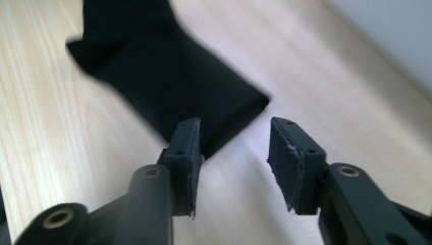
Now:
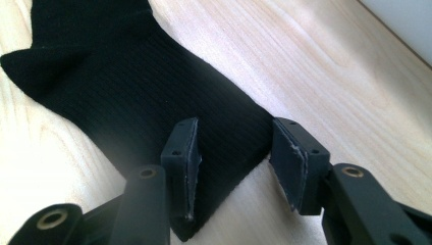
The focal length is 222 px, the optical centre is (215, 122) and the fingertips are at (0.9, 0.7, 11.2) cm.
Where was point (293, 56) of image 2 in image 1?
[280, 51]
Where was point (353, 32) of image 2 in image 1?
[327, 32]
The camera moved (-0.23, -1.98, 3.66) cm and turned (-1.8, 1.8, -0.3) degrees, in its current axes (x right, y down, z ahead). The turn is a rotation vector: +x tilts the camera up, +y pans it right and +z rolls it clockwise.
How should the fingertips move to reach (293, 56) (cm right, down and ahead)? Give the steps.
Match in image 1: (280, 51)
Lens distortion: small
Corrected for the turn = (280, 51) rotated by (1.8, -1.8, 0.3) degrees = (274, 44)
Disparity in x = 274 - 293 = -19 px
Pixels from centre = 274 - 215 = 59 px
Depth = (focal length × move right - pixels from centre × move ahead) / disparity = (222 × (-0.23) - 59 × 3.66) / (-19) = (-51.06 - 215.94) / (-19) = -267 / (-19) = 14.1 cm
Right of the camera = (x - centre x) × depth / focal length = (293 - 215) × 14.1 / 222 = 5.0 cm
Down from the camera = (y - centre y) × depth / focal length = (56 - 122) × 14.1 / 222 = -4.2 cm
From the fingertips = (right, down, depth) - fingertips = (5.0, -4.2, 14.1) - (0.9, 0.7, 11.2) = (4.1, -4.9, 2.9) cm
Would closing now pinch that exact spot? no
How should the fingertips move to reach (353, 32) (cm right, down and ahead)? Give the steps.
Match in image 1: (327, 32)
Lens distortion: small
Corrected for the turn = (327, 32) rotated by (1.8, -1.8, 0.3) degrees = (320, 26)
Disparity in x = 320 - 353 = -33 px
Pixels from centre = 320 - 215 = 105 px
Depth = (focal length × move right - pixels from centre × move ahead) / disparity = (222 × (-0.23) - 105 × 3.66) / (-33) = (-51.06 - 384.3) / (-33) = -435.36 / (-33) = 13.2 cm
Right of the camera = (x - centre x) × depth / focal length = (353 - 215) × 13.2 / 222 = 8.2 cm
Down from the camera = (y - centre y) × depth / focal length = (32 - 122) × 13.2 / 222 = -5.4 cm
From the fingertips = (right, down, depth) - fingertips = (8.2, -5.4, 13.2) - (0.9, 0.7, 11.2) = (7.3, -6.1, 2.0) cm
Would closing now pinch that exact spot? no
